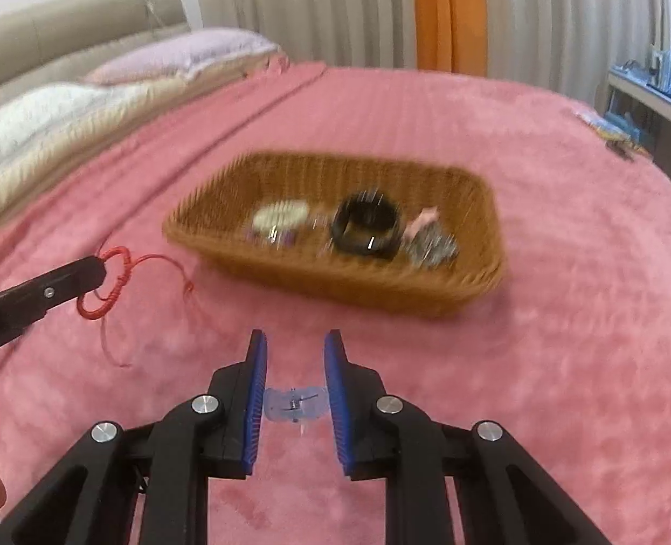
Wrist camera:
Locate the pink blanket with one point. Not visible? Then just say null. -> 568,370
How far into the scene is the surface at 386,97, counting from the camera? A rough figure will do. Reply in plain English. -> Close to 786 mm.
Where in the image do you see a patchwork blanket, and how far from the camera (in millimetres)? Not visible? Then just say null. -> null
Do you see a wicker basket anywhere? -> Yes
